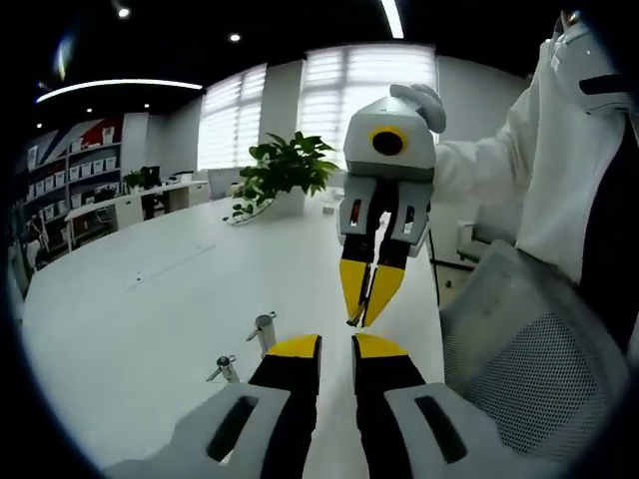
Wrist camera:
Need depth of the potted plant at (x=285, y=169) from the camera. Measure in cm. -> About 76.7 centimetres.
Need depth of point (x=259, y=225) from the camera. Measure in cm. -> About 73.3 centimetres.
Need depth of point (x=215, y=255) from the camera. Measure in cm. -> About 47.2 centimetres.
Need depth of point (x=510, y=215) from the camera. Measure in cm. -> About 147.0 centimetres.
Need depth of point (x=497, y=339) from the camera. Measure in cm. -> About 19.6 centimetres.
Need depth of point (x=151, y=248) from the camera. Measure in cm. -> About 46.1 centimetres.
